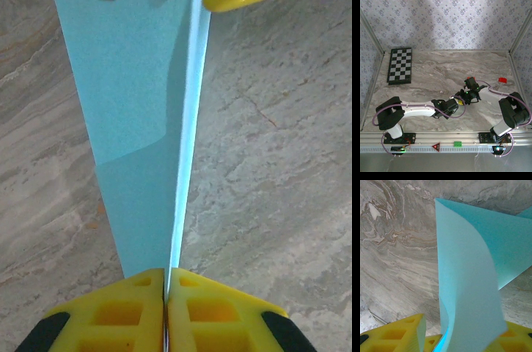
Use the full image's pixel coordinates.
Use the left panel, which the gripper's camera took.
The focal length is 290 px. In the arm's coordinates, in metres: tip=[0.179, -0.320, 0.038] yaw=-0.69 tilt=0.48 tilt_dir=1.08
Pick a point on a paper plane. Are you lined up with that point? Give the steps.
Paper plane: pixel (135, 146)
Where the gripper would land: (169, 270)
Error right in the image ≈ -0.013 m
Error up in the image ≈ 0.047 m
Image right, in the arm's axes = (cos(yaw), sin(yaw)) = (cos(-0.69), sin(-0.69)) = (0.771, -0.637)
Image up, in the arm's axes = (-sin(yaw), cos(yaw)) = (0.637, 0.771)
Move = error right × image right + error up × image up = -0.013 × (0.771, -0.637) + 0.047 × (0.637, 0.771) = (0.020, 0.045) m
Target = tip + move = (0.179, -0.320) + (0.020, 0.045) = (0.199, -0.275) m
Distance to move = √(0.020² + 0.045²) = 0.049 m
Lined up (within 0.02 m)? 0.049 ≥ 0.02, so no
